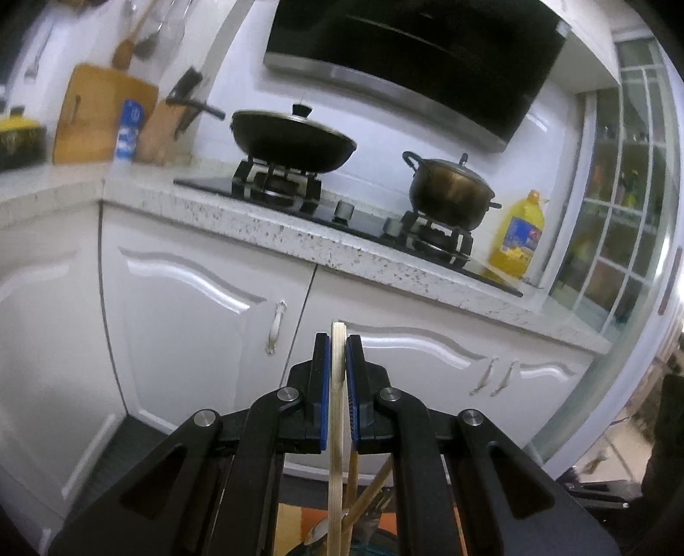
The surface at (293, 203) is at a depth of 524mm.
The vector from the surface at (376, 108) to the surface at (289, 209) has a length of 634mm.
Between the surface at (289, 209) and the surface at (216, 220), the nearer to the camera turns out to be the surface at (216, 220).
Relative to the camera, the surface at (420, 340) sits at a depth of 466mm.
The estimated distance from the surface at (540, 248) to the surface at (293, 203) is 1070mm.
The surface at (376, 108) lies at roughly 807mm from the camera.
